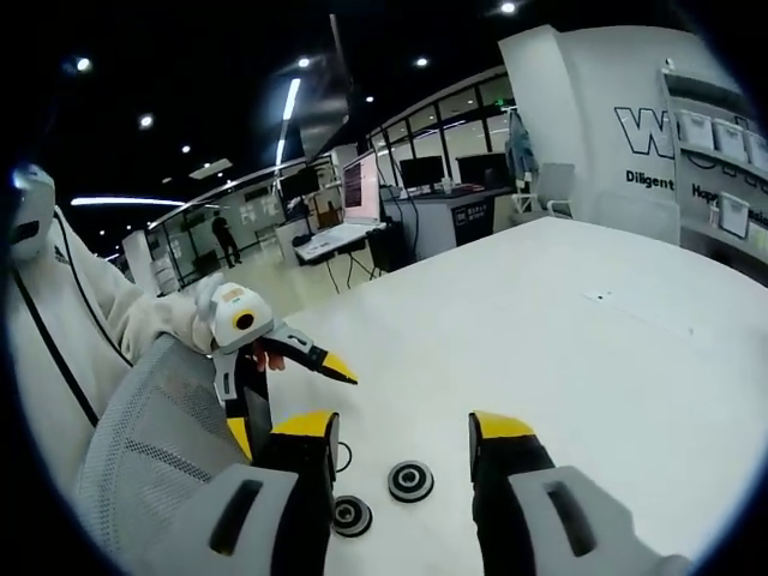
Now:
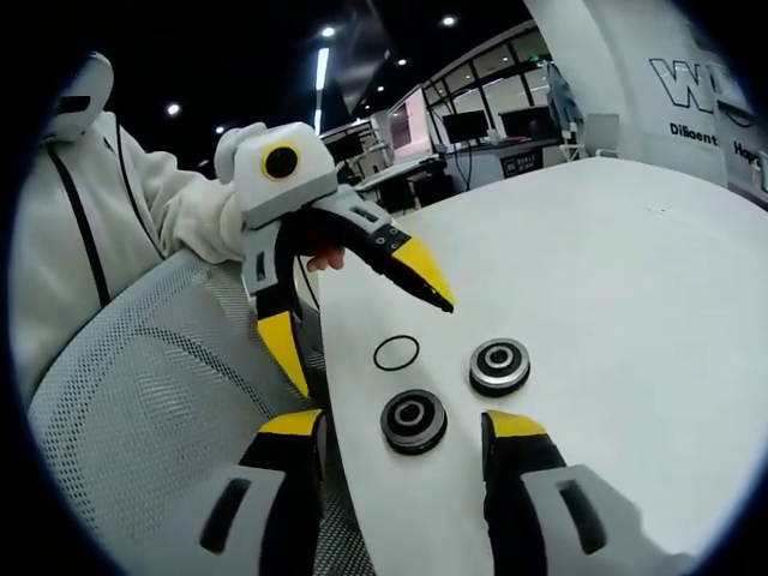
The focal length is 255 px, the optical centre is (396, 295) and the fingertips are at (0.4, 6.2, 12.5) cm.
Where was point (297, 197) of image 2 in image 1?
[252, 336]
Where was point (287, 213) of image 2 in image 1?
[244, 344]
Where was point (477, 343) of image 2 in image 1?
[393, 463]
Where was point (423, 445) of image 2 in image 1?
[355, 533]
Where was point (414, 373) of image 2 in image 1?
[348, 477]
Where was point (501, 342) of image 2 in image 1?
[411, 464]
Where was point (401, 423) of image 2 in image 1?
[339, 519]
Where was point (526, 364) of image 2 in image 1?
[430, 482]
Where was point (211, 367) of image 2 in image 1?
[193, 477]
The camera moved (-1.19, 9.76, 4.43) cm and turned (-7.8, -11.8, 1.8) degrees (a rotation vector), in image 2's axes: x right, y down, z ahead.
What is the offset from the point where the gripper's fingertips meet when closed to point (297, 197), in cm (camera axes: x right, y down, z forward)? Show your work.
Same point in image 1: (252, 336)
Lens distortion: too large to triangulate
Depth ≈ 16.5 cm
Right of the camera ≈ -7.2 cm
Down from the camera ≈ -7.1 cm
From the fingertips = (right, down, depth) - fingertips = (-7.2, -7.1, 16.5) - (0.4, 6.2, 12.5) = (-7.6, -13.3, 4.0) cm
Would the fingertips close on that exact spot? no
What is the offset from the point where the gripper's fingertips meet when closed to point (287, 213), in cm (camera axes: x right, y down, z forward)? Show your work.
Same point in image 1: (244, 344)
Lens distortion: too large to triangulate
Depth ≈ 17.1 cm
Right of the camera ≈ -8.1 cm
Down from the camera ≈ -6.2 cm
From the fingertips = (right, down, depth) - fingertips = (-8.1, -6.2, 17.1) - (0.4, 6.2, 12.5) = (-8.5, -12.4, 4.6) cm
Would the fingertips close on that exact spot? no
